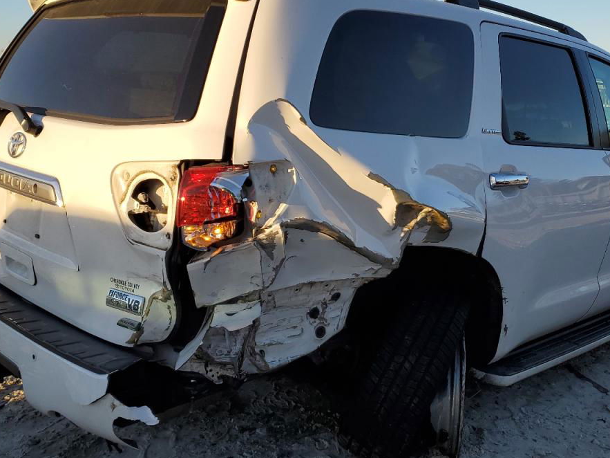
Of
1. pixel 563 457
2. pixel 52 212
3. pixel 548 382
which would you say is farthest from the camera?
pixel 548 382

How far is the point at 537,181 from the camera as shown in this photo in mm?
2959

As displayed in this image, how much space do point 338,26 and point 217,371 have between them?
50.1 inches

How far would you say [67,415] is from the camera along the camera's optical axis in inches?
86.5

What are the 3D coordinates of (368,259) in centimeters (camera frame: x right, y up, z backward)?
(22, -11, -226)

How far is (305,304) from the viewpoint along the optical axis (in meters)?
2.25

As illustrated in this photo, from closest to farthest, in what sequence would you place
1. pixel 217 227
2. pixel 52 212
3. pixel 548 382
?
pixel 217 227 < pixel 52 212 < pixel 548 382

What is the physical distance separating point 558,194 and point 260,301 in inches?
66.9

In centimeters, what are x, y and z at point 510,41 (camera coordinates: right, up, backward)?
(96, 87, -306)

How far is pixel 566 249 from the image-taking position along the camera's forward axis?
320 centimetres

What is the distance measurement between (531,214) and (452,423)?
99cm

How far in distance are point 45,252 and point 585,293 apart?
2671 millimetres

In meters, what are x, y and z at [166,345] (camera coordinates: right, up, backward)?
(-0.44, -0.37, -2.13)

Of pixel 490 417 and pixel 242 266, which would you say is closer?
pixel 242 266

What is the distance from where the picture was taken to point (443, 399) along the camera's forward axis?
2.79 meters

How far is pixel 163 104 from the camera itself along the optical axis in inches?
85.8

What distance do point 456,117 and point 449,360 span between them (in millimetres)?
995

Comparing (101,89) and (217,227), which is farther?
(101,89)

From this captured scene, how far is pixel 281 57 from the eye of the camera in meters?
2.18

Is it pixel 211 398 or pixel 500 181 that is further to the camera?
pixel 500 181

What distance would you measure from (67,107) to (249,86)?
2.65 feet

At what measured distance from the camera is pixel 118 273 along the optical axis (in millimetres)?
2162

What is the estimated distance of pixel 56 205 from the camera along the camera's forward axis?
7.61 ft
